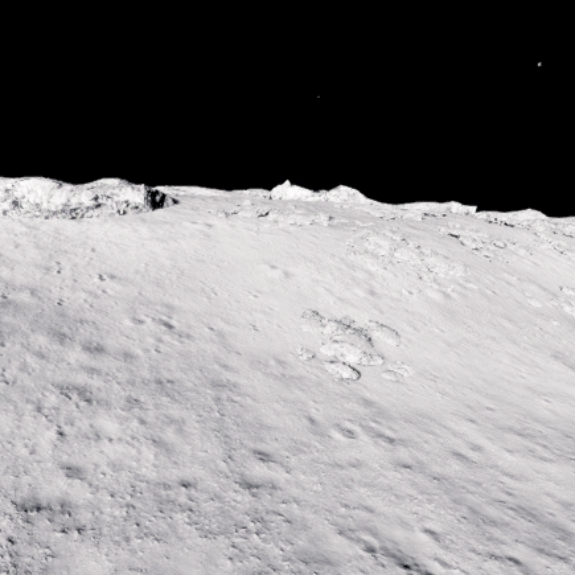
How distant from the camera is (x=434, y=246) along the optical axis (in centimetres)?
3110

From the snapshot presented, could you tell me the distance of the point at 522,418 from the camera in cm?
1460

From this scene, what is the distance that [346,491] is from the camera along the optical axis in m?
9.94

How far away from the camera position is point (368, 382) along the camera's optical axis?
15.2 meters

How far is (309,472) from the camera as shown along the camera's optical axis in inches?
407

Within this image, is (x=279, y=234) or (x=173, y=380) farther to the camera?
(x=279, y=234)

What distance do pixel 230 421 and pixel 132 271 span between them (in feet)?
38.7

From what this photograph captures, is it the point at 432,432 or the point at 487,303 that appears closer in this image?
the point at 432,432

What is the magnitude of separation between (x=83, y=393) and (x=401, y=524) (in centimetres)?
857

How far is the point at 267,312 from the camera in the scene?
19.0 meters

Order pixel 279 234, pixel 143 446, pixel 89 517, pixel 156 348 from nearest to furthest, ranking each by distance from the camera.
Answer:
pixel 89 517 → pixel 143 446 → pixel 156 348 → pixel 279 234

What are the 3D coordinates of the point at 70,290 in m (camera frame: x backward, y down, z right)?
(-17.90, 0.07, -8.88)

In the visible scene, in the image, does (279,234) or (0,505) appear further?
(279,234)

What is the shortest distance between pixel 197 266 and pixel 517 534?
1782 cm

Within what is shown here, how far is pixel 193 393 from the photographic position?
501 inches

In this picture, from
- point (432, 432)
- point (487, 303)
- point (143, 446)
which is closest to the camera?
point (143, 446)

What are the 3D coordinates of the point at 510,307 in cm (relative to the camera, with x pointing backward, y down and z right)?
(-2377, 111, 1286)

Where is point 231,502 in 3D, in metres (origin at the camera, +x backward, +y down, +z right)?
(-9.05, 4.43, -1.12)

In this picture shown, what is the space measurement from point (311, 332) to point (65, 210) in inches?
757

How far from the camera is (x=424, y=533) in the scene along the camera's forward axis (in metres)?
8.97

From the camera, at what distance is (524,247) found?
36.0 m

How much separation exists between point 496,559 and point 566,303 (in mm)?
22688

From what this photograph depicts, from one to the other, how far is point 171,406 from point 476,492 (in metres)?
8.19
